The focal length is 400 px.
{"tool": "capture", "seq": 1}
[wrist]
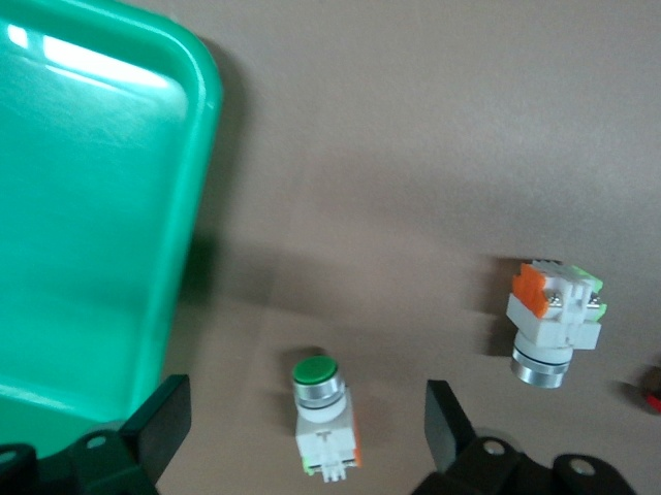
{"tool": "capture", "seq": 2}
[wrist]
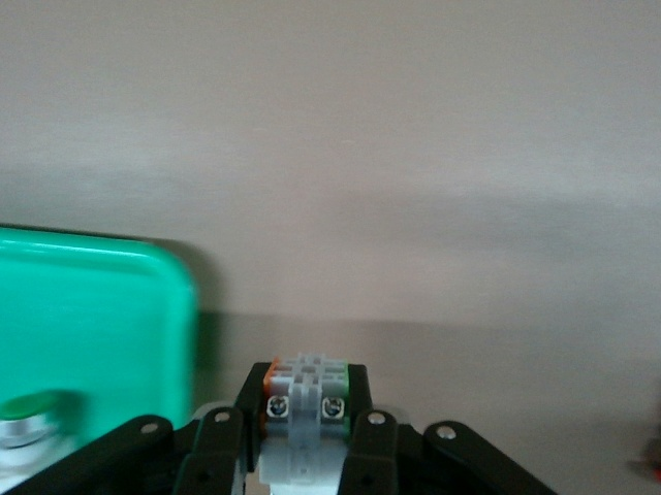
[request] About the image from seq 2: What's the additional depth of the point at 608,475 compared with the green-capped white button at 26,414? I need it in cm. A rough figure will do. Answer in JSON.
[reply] {"value_cm": 4}
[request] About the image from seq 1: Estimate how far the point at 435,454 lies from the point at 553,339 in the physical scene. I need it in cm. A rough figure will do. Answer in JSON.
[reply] {"value_cm": 10}
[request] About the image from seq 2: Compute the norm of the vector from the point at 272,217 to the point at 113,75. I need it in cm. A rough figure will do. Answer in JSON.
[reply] {"value_cm": 11}
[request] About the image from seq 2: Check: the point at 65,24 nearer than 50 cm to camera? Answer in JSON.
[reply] {"value": true}
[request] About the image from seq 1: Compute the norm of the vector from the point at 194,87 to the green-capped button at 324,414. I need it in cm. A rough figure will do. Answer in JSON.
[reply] {"value_cm": 17}
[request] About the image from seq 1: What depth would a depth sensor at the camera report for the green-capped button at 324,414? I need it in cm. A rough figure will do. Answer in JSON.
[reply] {"value_cm": 21}
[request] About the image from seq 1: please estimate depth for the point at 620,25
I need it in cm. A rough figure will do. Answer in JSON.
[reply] {"value_cm": 18}
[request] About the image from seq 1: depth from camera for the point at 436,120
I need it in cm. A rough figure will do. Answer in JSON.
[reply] {"value_cm": 20}
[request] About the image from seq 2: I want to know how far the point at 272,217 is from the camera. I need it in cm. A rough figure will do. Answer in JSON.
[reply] {"value_cm": 22}
